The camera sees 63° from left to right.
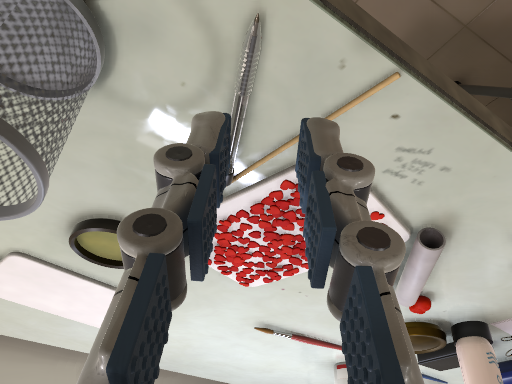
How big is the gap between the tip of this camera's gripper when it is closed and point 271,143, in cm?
15.2

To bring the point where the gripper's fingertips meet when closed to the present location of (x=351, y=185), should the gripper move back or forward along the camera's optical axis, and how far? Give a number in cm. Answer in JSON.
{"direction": "back", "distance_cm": 2.3}

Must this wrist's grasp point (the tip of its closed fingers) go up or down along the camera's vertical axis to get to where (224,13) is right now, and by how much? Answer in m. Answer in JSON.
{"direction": "up", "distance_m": 0.084}

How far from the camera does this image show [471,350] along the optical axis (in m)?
0.492

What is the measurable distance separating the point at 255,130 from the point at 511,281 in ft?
1.103

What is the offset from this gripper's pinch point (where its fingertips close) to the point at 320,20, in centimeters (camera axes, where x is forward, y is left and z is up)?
(7.5, -3.1, 8.1)

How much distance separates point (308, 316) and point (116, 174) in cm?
33.0

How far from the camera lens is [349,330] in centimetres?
9.1

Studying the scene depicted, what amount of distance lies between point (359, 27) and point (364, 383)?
0.193 metres

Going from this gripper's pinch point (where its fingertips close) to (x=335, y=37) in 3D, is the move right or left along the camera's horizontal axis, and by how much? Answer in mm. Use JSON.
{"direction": "right", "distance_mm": 40}

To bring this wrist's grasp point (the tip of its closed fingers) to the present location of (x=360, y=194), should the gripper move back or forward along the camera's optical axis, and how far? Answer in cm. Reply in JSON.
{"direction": "back", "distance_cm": 2.0}

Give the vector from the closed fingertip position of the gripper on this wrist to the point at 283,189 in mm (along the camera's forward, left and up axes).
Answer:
(178, -18, -6)

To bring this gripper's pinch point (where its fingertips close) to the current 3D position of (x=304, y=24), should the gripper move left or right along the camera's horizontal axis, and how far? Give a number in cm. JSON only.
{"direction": "right", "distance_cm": 2.3}

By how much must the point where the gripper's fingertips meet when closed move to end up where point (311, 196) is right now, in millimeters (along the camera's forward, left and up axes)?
(-21, -13, -9)

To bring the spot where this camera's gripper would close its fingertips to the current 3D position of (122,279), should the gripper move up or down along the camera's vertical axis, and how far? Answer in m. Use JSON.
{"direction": "down", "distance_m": 0.027}

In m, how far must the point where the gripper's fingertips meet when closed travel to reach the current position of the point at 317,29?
0.115

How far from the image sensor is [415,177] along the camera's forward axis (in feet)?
1.018

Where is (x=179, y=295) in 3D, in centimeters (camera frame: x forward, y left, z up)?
(10.5, 1.9, -2.6)

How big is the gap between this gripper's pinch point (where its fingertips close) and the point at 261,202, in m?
0.193

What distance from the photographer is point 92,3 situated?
214 mm
